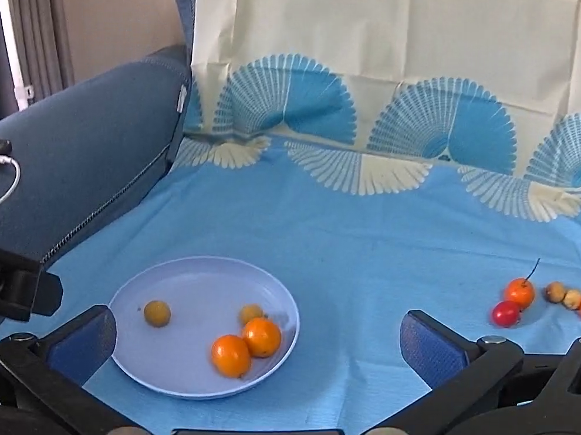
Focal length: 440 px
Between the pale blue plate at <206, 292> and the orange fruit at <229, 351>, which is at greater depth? the pale blue plate
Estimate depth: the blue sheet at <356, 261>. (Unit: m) 0.521 m
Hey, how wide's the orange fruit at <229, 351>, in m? 0.035 m
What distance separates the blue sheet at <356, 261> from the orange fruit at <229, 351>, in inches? 8.6 in
